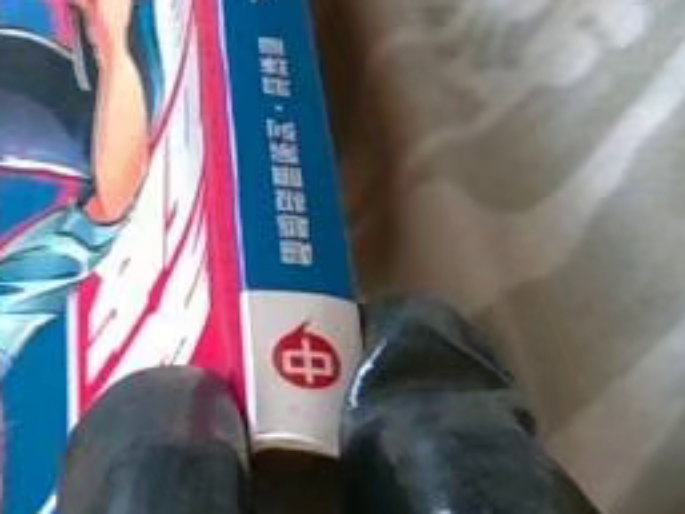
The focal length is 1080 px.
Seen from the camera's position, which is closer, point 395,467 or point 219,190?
point 395,467

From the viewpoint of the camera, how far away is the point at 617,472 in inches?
4.86

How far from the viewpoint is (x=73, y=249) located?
0.165m

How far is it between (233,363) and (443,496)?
0.032m

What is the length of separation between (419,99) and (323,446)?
85mm

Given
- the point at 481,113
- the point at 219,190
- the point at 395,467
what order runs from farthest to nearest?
the point at 481,113
the point at 219,190
the point at 395,467

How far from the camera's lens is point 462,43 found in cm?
16.5

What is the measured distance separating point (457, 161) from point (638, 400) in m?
0.045

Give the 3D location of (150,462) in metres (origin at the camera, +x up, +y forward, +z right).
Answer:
(-0.014, 0.070, -0.013)

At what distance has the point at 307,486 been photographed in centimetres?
9.2

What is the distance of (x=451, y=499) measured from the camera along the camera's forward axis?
0.217ft

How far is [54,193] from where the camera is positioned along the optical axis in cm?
17.4

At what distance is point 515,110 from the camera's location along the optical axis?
0.155 meters

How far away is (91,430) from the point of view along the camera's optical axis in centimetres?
7.9

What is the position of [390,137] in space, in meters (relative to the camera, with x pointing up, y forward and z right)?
(0.017, 0.162, 0.007)

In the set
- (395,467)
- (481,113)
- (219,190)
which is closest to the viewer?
(395,467)

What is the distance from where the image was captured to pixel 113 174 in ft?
0.547

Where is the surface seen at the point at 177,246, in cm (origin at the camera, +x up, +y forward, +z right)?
(0.1, 13.1, -2.0)

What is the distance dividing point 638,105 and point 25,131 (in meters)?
0.102

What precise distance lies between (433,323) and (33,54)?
12.3 cm

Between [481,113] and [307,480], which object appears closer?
[307,480]
